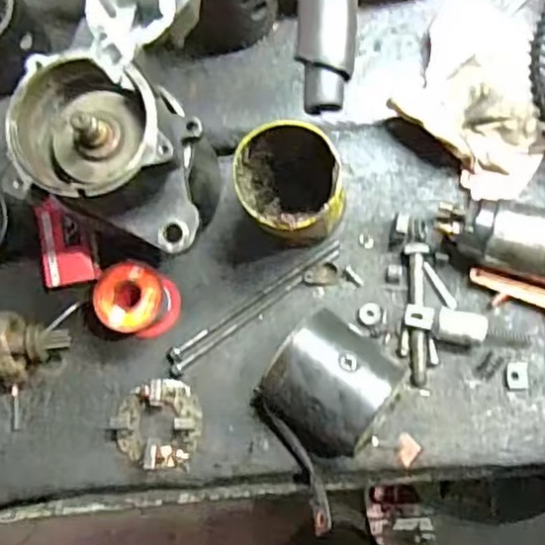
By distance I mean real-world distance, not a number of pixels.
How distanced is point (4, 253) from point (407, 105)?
34.6 centimetres

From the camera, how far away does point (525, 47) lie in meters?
0.539

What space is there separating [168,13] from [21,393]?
0.323 m

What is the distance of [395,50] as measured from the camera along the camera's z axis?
1.846ft

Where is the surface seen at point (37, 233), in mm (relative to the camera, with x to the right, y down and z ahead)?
(-190, -32, 559)

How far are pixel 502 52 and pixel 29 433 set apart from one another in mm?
493

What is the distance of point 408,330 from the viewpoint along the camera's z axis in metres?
0.524

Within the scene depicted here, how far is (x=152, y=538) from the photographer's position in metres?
1.192

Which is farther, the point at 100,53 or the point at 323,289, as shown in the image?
the point at 323,289

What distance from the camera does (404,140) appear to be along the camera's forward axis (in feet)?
1.808

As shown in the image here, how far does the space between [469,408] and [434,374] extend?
3.7cm

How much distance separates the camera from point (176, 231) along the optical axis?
17.54 inches

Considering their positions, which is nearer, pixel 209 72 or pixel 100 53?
pixel 100 53

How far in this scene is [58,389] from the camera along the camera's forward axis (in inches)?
21.83

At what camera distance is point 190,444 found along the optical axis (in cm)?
53.2

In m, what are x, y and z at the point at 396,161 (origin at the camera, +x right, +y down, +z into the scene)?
(0.105, -0.093, 0.550)

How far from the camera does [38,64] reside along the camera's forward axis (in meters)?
0.407

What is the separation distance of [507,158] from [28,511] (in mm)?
477

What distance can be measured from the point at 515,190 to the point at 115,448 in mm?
381

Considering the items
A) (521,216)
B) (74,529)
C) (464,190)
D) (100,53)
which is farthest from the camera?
(74,529)

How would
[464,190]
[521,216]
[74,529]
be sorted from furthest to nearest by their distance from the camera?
[74,529], [464,190], [521,216]

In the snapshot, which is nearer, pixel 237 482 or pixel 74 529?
pixel 237 482

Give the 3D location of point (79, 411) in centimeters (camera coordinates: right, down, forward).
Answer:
(-15.3, 11.1, 55.2)
